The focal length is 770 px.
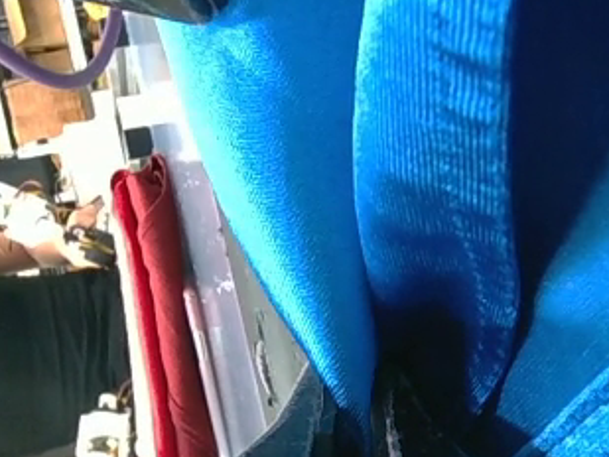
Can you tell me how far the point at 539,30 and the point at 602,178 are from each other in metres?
0.016

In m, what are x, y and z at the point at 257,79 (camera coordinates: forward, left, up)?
(0.113, 0.007, 0.021)

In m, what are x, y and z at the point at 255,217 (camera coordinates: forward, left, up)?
(0.118, 0.007, 0.001)

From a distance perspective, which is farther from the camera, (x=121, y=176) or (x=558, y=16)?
(x=121, y=176)

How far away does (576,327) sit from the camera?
0.287 feet

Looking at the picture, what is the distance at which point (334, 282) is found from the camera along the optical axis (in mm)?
115

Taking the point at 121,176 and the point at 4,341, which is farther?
the point at 4,341

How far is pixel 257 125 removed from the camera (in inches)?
4.50

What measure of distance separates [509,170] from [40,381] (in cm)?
108.6

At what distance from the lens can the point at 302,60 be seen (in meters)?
0.112

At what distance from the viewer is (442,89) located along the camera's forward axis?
0.276 feet

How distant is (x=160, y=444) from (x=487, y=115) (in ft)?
1.981

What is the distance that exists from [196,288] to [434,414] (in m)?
0.482

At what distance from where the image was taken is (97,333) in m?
1.127

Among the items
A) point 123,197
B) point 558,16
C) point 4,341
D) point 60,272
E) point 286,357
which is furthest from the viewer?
point 60,272

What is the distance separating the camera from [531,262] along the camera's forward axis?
93 millimetres

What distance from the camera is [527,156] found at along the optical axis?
86mm

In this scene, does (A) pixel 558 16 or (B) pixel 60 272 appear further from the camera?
(B) pixel 60 272

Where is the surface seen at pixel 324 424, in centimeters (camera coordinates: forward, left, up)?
(11.3, -0.3, -2.9)

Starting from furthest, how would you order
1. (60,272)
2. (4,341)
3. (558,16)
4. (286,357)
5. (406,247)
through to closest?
(60,272), (4,341), (286,357), (406,247), (558,16)

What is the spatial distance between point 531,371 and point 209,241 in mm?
345

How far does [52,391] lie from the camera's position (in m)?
1.082

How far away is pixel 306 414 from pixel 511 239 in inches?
1.72
